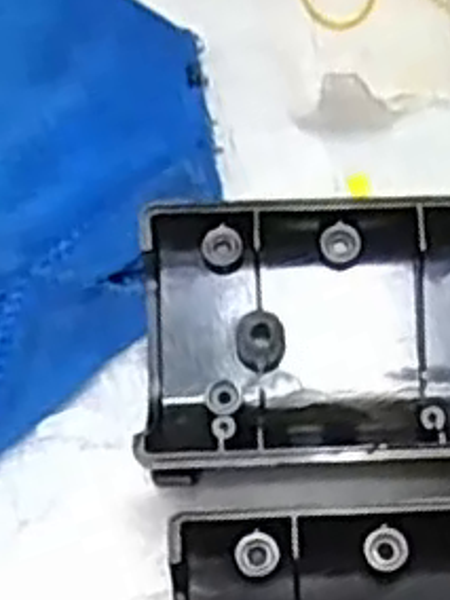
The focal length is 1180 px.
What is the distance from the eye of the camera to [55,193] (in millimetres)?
325

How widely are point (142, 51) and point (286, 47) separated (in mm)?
42

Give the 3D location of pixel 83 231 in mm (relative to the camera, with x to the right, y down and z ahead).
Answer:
(-37, -18, 314)

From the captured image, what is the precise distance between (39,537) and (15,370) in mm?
41

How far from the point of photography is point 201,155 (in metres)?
0.330

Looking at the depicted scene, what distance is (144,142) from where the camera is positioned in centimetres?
32.7

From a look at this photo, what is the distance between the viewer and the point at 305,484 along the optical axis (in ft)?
0.960

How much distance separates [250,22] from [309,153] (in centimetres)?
4.6

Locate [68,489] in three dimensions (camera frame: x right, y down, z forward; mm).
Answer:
(-38, 47, 295)

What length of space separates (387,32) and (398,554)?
6.31 inches

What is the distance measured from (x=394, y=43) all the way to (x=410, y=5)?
0.015m

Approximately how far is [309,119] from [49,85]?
7.3 centimetres

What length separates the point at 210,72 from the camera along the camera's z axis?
0.342 meters

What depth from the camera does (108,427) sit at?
0.301 metres

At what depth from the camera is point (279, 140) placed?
335 mm

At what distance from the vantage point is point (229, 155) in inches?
13.12

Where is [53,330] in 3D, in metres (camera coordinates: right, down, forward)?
(-0.043, 0.008, 0.305)

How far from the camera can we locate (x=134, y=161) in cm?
32.5
